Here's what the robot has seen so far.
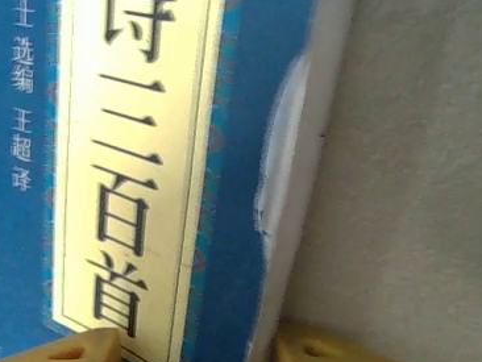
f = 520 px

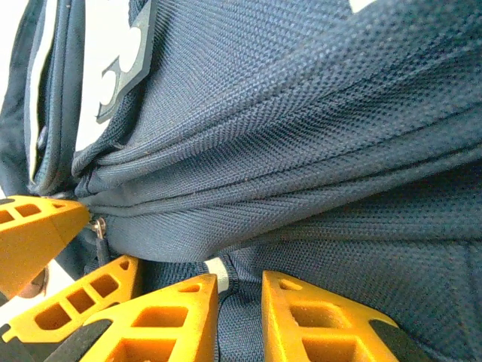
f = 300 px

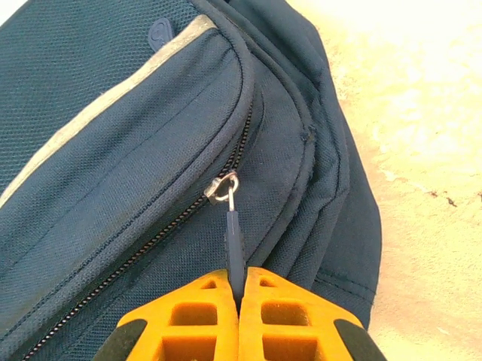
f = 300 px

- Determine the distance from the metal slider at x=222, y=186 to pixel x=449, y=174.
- A straight line from the metal slider at x=222, y=186 to pixel x=449, y=174 would be 5.7 inches long.
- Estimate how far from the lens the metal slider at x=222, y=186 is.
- Looking through the camera, the metal slider at x=222, y=186 is about 3.8 inches away.
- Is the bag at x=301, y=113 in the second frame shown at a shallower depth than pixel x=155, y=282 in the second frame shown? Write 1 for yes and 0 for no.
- 1
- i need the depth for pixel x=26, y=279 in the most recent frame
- From where the picture was taken, pixel x=26, y=279 in the most recent frame is about 3.8 inches away.
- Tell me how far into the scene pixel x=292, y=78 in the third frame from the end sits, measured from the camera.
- Judging by eye, pixel x=292, y=78 in the third frame from the end is 2.6 inches from the camera.
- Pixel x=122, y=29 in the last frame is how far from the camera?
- Pixel x=122, y=29 in the last frame has a depth from the camera of 5.4 inches.
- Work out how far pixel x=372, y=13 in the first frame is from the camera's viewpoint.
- Seen from the camera, pixel x=372, y=13 in the first frame lies at a depth of 2.9 inches.
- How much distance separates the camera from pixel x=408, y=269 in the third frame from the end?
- In camera coordinates, pixel x=408, y=269 in the third frame from the end has a depth of 3.2 inches.
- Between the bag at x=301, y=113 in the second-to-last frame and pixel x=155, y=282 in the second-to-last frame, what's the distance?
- The bag at x=301, y=113 in the second-to-last frame and pixel x=155, y=282 in the second-to-last frame are 4.5 inches apart.
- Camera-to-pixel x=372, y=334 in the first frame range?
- The camera is separated from pixel x=372, y=334 in the first frame by 3.4 inches.
